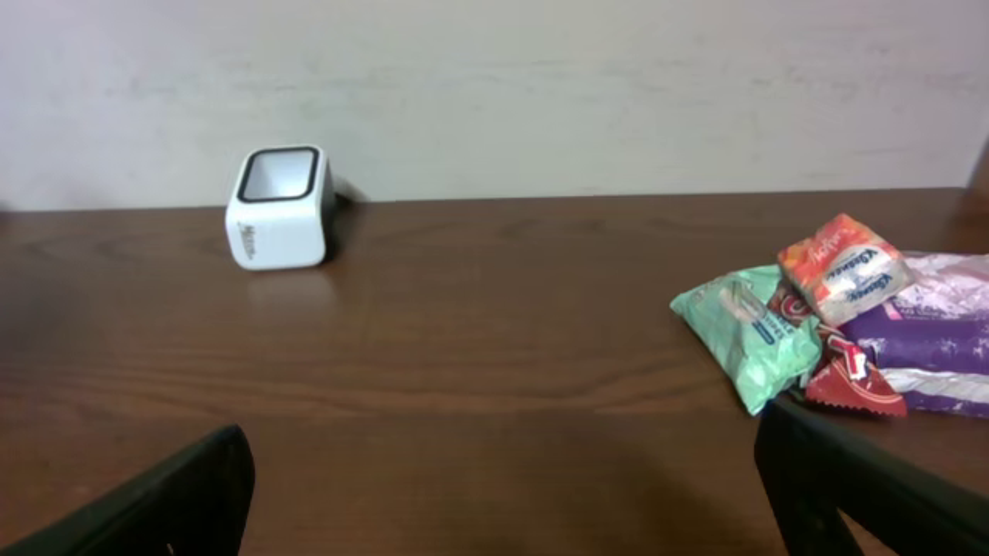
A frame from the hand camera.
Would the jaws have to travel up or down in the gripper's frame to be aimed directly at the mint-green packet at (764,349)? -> The gripper should go down.
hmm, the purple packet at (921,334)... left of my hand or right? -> Pretty sure it's right.
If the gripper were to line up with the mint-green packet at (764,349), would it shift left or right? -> Right!
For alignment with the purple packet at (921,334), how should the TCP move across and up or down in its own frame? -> Go 9.9 inches right and 3.1 inches down.
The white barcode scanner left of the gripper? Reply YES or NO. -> YES
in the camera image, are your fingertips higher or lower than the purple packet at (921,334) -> In the camera image, the fingertips appear lower than the purple packet at (921,334).
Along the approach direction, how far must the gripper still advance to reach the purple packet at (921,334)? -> About 7.0 inches.
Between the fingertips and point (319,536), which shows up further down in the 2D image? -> Point (319,536) is further down in the 2D image.
